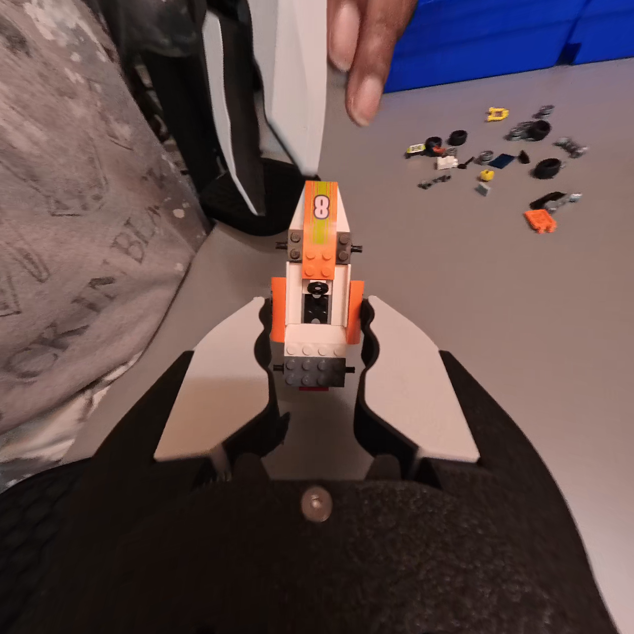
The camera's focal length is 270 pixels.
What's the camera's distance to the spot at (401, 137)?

Roughly 38.8 cm.

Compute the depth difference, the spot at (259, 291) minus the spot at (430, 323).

Roughly 6.0 cm.

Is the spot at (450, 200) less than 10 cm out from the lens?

No.

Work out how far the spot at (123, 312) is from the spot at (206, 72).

Roughly 20.4 cm.

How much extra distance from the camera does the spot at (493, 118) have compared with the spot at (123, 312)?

Roughly 11.1 cm.

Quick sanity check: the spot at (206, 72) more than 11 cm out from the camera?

Yes.

